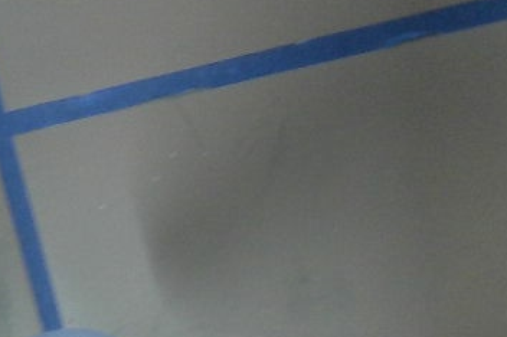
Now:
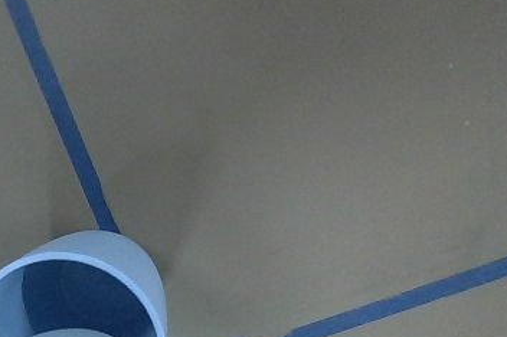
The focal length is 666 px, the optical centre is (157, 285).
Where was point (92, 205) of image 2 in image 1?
out of view
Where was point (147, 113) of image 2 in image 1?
out of view
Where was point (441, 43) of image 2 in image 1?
out of view
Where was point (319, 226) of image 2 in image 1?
out of view
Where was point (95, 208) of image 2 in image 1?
out of view
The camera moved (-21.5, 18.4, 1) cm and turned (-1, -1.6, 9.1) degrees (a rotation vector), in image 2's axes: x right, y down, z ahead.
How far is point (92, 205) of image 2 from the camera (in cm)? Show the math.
Same point in image 1: out of view, so can't triangulate
Estimated depth ≈ 34.6 cm
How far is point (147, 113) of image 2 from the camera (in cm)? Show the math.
Same point in image 1: out of view, so can't triangulate
Estimated depth ≈ 33.1 cm
